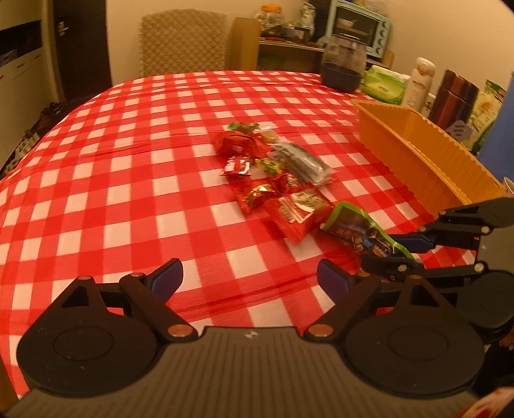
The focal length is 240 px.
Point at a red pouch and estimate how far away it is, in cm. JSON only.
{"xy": [297, 212], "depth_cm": 20.9}
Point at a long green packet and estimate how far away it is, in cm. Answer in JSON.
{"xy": [349, 222], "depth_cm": 19.4}
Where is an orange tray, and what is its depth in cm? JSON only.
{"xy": [448, 185], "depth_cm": 20.5}
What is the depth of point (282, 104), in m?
0.450
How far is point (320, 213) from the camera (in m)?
0.213
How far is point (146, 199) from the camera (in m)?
0.234
